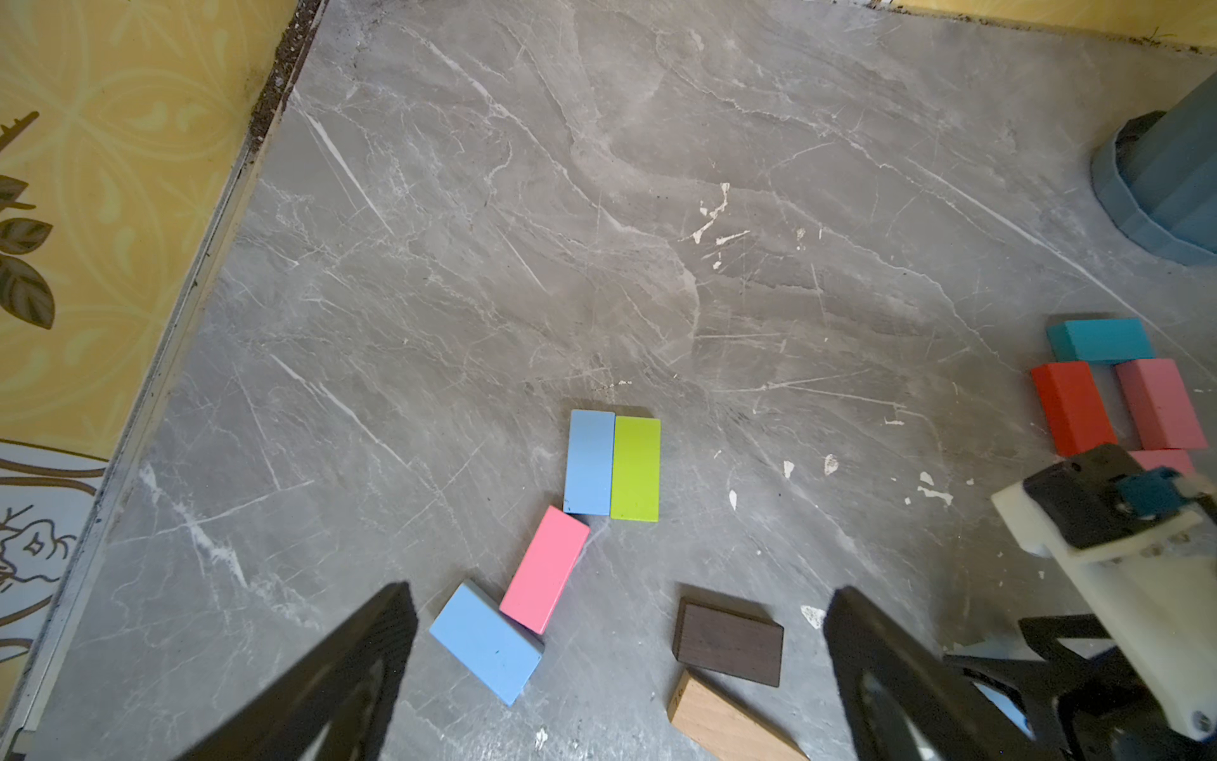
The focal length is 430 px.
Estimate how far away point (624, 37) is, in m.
0.393
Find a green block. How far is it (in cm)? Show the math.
Position in the image: (636, 437)
Opposite edges: (613, 467), (659, 470)
Size in pixels = sqrt((659 - 613)**2 + (470 - 467)**2) = 46 px
Physical size ~ 2.9 cm
Depth = focal length * physical size / size in pixels = 430 * 2.9 / 46 = 27.1 cm
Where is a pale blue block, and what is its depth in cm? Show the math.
Position in the image: (488, 640)
Opposite edges: (445, 604), (528, 678)
Size in pixels = sqrt((528 - 445)**2 + (678 - 604)**2) = 111 px
Physical size ~ 6.0 cm
Depth = focal length * physical size / size in pixels = 430 * 6.0 / 111 = 23.2 cm
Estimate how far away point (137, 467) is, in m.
0.270
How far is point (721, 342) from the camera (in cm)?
31.2
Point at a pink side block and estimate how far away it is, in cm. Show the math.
Position in the image: (530, 600)
Opposite edges: (523, 559), (566, 580)
Size in pixels = sqrt((566 - 523)**2 + (580 - 559)**2) = 48 px
Physical size ~ 2.8 cm
Depth = focal length * physical size / size in pixels = 430 * 2.8 / 48 = 25.1 cm
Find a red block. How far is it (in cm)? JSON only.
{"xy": [1071, 400], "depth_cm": 29.8}
